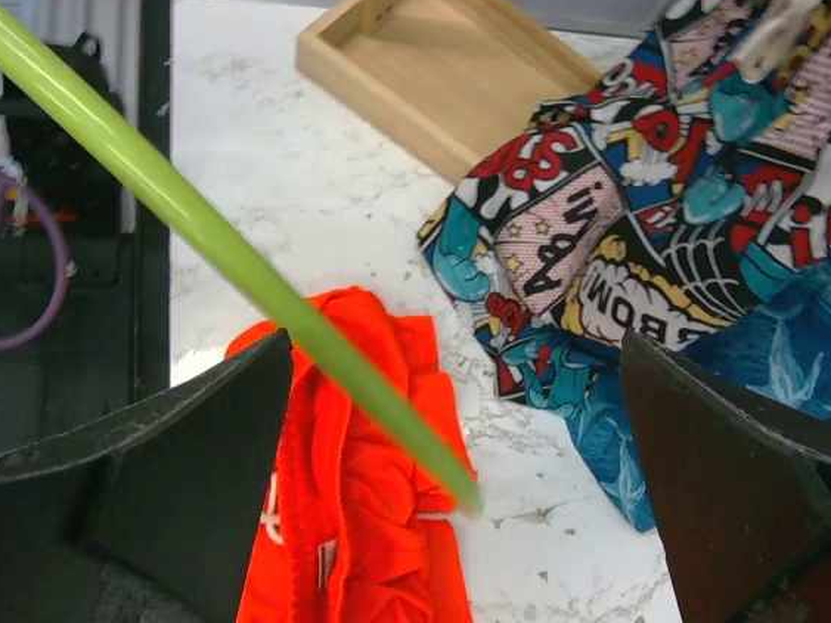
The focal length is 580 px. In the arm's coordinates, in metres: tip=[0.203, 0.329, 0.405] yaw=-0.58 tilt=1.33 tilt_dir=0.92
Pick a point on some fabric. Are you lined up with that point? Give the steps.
Fabric: at (354, 542)
Going straight down, the gripper lands at: (328, 480)
Error right in the image ≈ 0.026 m
Error up in the image ≈ -0.042 m
Image right, in the arm's axes = (cos(yaw), sin(yaw)) = (cos(-0.58), sin(-0.58)) = (0.836, -0.548)
Image up, in the arm's axes = (-sin(yaw), cos(yaw)) = (0.548, 0.836)
Move = error right × image right + error up × image up = 0.026 × (0.836, -0.548) + (-0.042) × (0.548, 0.836) = (-0.001, -0.049) m
Goal = tip + move = (0.203, 0.329) + (-0.001, -0.049) = (0.202, 0.280) m
Length of the move = √((-0.001)² + (-0.049)²) = 0.049 m
Lined up (within 0.02 m)? 0.049 ≥ 0.02, so no
